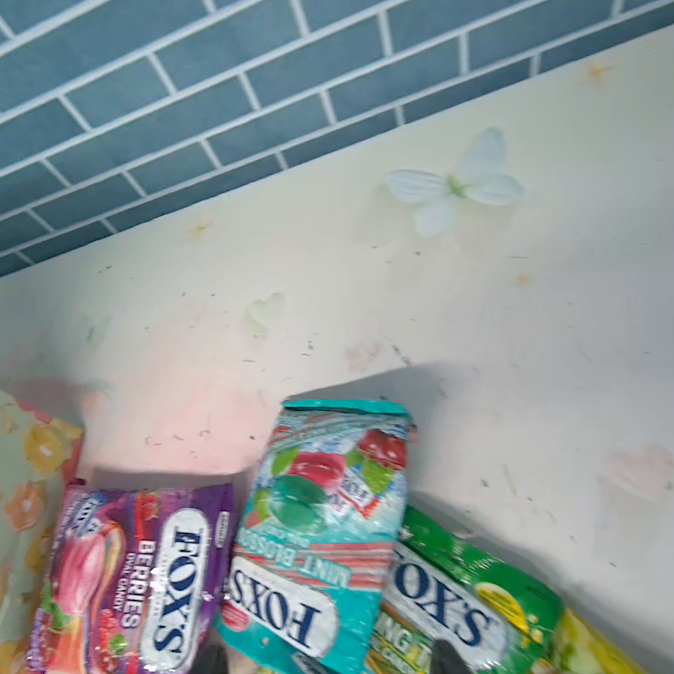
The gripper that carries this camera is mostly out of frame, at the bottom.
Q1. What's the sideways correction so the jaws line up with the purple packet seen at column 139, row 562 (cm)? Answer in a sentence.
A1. Measured left/right from the fingertips, the purple packet seen at column 139, row 562 sits 12.6 cm to the left.

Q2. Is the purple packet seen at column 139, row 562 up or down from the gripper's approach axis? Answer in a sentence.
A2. In the tool frame, the vertical direction toward the purple packet seen at column 139, row 562 is down.

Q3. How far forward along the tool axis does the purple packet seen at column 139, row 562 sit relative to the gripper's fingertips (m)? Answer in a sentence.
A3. The forward distance from the fingertips along the gripper's pointing direction to the purple packet seen at column 139, row 562 is 0.183 m.

